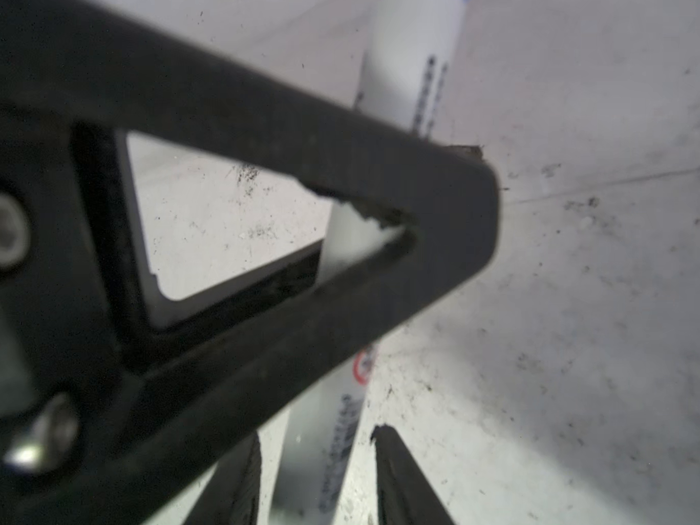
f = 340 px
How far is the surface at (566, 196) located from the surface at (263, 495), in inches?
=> 7 in
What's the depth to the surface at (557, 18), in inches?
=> 5 in
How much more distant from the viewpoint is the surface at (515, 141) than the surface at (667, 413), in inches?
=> 1 in
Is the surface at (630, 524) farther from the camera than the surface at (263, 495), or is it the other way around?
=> The surface at (263, 495)
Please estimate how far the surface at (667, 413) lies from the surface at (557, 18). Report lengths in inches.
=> 5 in
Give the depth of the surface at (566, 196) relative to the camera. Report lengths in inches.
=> 5 in
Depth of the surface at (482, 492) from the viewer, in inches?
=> 5 in
